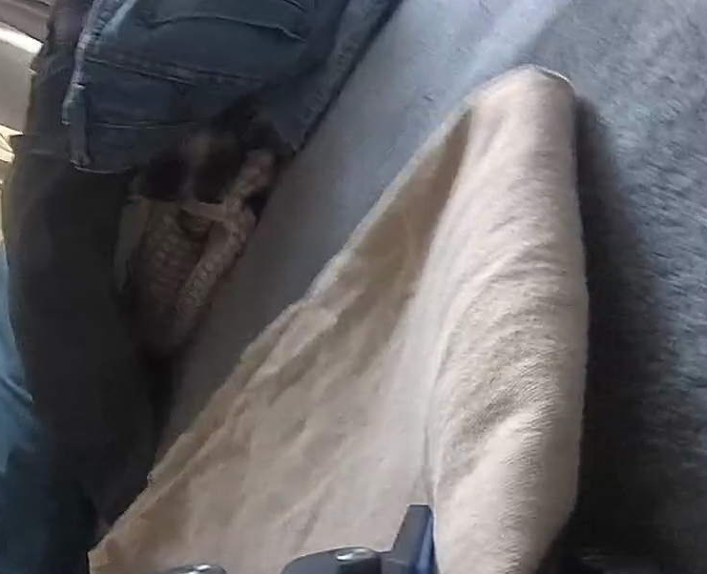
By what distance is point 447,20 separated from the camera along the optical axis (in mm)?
303

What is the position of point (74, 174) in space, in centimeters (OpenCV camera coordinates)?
(-22.5, -9.3, 54.0)

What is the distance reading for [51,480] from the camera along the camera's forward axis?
2.624 feet

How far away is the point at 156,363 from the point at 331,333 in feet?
1.276

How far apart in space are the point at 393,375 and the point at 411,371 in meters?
0.015

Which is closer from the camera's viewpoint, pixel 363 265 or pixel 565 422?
pixel 565 422

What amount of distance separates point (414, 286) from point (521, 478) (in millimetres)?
126

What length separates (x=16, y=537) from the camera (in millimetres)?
754

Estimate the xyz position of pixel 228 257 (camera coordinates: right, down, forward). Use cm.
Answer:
(-8.9, -2.2, 50.5)

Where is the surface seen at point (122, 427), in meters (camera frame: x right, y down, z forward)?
(-0.207, 0.119, 0.601)

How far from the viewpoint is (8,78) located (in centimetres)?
169.4

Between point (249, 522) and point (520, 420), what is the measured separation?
211mm

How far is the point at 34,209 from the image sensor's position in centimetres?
56.8

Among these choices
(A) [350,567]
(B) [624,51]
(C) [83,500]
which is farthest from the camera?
(C) [83,500]

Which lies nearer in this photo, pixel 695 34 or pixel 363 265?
pixel 695 34

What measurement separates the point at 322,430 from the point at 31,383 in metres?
0.498

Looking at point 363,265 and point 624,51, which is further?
point 363,265

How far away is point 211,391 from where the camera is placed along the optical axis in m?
0.454

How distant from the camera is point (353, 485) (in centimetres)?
22.4

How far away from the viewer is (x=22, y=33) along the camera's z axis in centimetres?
168.2

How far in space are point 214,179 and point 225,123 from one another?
42 mm

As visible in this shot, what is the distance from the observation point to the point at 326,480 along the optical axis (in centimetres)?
24.5

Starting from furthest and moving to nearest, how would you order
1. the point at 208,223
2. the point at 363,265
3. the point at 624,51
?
the point at 208,223, the point at 363,265, the point at 624,51
